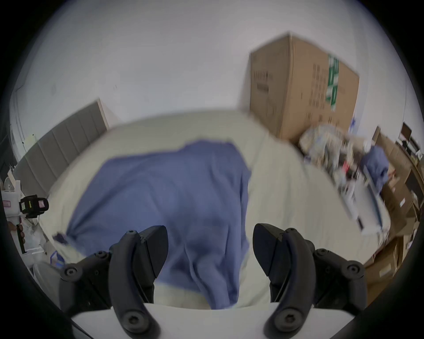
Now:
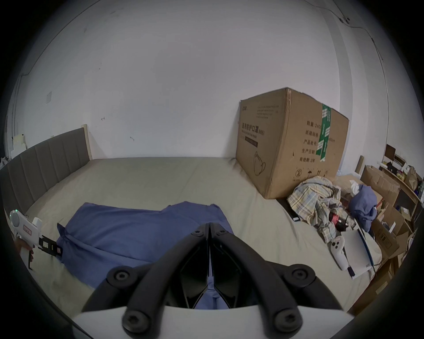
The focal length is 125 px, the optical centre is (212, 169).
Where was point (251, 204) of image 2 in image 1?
[263, 142]
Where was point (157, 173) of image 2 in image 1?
[173, 124]
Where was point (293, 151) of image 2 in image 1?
[301, 94]
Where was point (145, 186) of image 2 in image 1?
[163, 135]
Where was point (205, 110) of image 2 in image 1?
[215, 63]
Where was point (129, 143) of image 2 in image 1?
[144, 104]
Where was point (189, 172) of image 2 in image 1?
[204, 120]
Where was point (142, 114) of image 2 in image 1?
[153, 76]
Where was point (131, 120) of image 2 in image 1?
[143, 83]
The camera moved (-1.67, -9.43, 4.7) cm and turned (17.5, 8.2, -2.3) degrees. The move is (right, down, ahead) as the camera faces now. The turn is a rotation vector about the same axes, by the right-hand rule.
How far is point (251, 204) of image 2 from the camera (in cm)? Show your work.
Match in image 1: (263, 142)
Lens distortion: too large to triangulate
Estimated depth ≈ 50.4 cm
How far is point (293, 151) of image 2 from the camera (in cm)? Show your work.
Match in image 1: (301, 94)
Lens distortion: too large to triangulate
Estimated depth ≈ 45.0 cm
